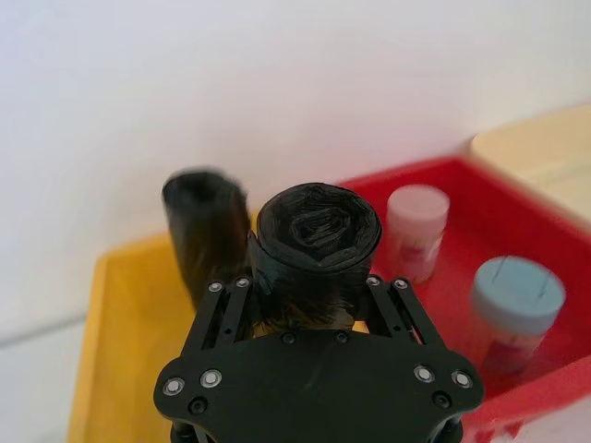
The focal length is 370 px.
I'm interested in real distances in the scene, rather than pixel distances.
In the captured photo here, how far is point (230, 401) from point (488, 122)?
1.434 feet

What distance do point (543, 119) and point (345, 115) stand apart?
27.4 cm

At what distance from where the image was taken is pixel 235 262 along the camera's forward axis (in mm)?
229

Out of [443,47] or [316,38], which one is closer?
[316,38]

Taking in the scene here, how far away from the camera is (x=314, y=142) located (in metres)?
0.350

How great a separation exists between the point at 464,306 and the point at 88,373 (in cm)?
30.0

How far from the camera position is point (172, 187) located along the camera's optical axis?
219mm

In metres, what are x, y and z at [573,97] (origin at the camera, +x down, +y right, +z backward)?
(-0.161, 0.348, -0.451)

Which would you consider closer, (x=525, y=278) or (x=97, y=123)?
(x=525, y=278)

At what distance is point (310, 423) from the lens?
0.088 m

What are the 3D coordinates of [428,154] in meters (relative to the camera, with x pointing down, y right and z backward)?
(-0.080, 0.150, -0.411)

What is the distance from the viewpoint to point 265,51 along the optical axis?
29.1 centimetres

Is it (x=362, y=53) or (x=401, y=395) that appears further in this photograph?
(x=362, y=53)

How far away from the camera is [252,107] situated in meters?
0.311

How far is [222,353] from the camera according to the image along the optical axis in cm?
10.8

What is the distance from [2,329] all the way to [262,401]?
0.353m

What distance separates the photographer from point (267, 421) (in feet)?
0.291

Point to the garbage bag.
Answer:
[319,232]
